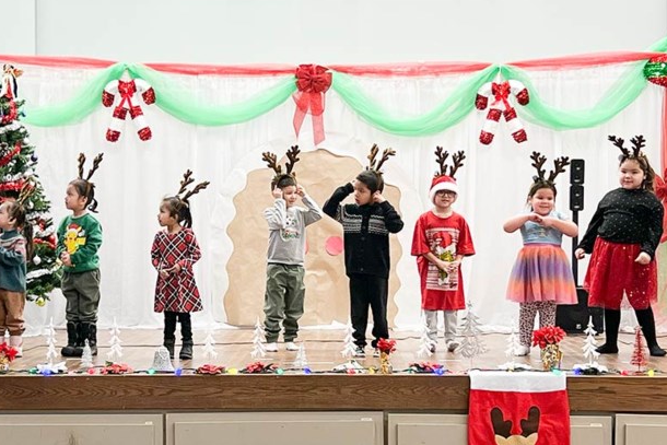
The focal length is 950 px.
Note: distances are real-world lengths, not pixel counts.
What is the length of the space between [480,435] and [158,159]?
4.11m

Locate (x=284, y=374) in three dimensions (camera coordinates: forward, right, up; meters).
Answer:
(4.41, -0.23, -0.71)

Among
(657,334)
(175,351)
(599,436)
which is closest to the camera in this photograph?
(599,436)

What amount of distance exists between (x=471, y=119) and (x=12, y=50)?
420 centimetres

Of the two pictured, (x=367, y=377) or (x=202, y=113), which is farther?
(x=202, y=113)

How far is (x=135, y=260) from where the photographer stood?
7.56 m

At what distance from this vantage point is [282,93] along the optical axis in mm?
7518

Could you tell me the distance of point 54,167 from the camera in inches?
294

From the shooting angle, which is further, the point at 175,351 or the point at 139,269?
the point at 139,269

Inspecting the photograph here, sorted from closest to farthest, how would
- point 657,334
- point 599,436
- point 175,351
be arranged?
1. point 599,436
2. point 175,351
3. point 657,334

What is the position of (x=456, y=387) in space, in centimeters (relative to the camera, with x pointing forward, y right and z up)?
(437, 56, -75)

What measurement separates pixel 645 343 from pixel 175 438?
3447 mm

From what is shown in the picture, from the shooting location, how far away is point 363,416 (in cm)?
438

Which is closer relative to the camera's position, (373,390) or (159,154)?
(373,390)

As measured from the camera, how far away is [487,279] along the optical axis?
760 cm

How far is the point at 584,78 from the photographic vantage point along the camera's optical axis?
755 centimetres

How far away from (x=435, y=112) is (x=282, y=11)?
217cm

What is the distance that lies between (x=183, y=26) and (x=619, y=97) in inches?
155

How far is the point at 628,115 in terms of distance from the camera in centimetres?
748

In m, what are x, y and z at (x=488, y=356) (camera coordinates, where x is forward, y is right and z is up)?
(5.66, 0.91, -0.79)

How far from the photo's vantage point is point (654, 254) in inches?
212

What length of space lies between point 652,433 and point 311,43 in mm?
5470

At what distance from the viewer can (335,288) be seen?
25.4ft
